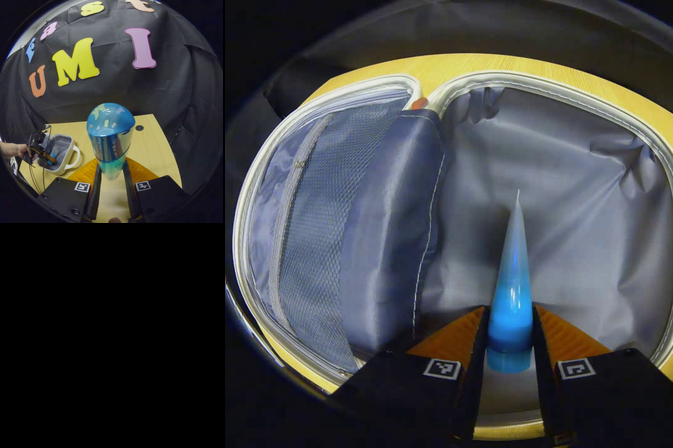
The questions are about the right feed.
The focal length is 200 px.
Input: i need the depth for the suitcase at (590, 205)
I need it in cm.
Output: Roughly 13.9 centimeters
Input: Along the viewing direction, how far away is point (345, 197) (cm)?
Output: Roughly 13.5 centimeters
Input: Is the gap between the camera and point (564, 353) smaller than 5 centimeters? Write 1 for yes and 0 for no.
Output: 0
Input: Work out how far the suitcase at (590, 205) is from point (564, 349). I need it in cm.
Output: Roughly 13.7 centimeters
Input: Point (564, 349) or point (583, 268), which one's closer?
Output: Point (564, 349)
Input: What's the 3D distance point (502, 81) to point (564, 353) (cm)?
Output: Roughly 21.0 centimeters
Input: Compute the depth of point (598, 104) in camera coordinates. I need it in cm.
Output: Roughly 10.0 centimeters
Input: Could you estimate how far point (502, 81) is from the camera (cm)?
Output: Roughly 11.5 centimeters
